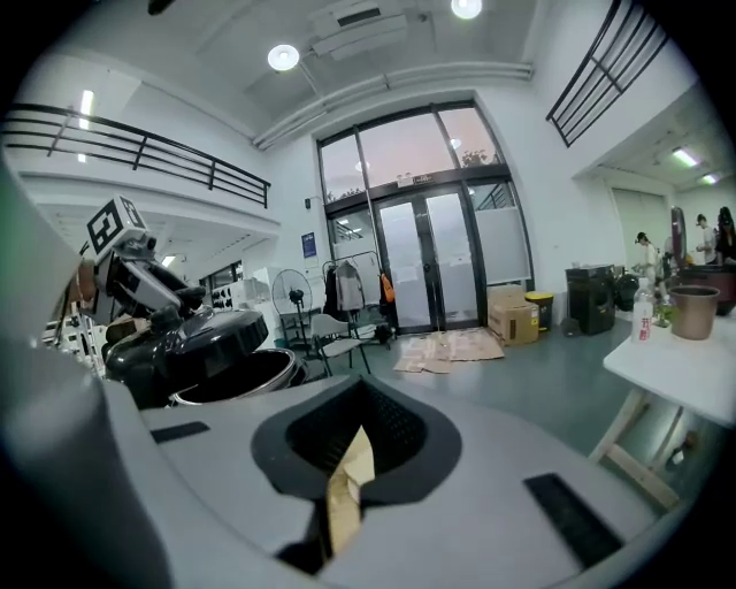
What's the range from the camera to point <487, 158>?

~2.37m

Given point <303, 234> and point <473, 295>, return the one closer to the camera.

point <473, 295>

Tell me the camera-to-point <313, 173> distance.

~3.01m

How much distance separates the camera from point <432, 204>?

~2.73m

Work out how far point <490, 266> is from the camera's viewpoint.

~2.56m

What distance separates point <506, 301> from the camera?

~2.02m

